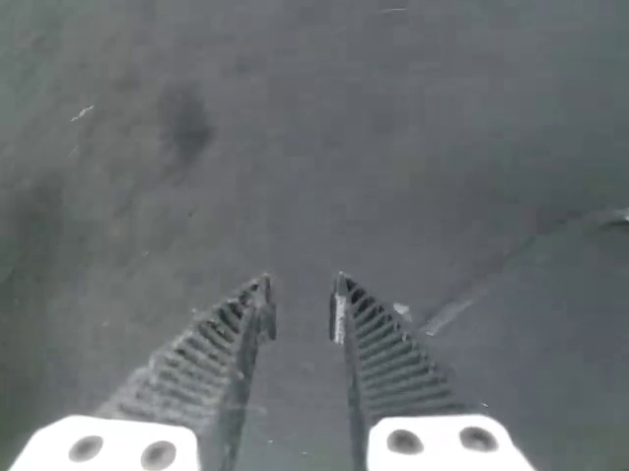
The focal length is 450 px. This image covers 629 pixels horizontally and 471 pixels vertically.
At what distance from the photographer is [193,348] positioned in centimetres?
9.8

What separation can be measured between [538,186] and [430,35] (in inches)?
3.78

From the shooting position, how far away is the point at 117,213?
0.757 ft

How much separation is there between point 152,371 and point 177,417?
0.014 m

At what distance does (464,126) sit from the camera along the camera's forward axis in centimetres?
23.1

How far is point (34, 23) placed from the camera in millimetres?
216

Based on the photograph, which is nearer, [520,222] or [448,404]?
[448,404]

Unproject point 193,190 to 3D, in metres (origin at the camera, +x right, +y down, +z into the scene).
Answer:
(-0.063, -0.023, 0.231)

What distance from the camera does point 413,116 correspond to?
23.0 cm

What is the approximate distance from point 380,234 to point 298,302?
0.057 meters

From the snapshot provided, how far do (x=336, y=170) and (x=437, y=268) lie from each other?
0.246 feet

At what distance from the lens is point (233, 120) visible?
0.227 meters

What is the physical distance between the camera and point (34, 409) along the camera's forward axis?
246 millimetres

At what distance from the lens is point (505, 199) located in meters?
0.237

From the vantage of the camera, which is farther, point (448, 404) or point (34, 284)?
point (34, 284)

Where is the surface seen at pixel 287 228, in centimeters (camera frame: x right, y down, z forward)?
(-1.4, -0.4, 23.5)

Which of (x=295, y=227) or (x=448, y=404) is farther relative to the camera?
(x=295, y=227)

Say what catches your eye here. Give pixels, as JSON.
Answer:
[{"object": "thin cord", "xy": [454, 311]}]
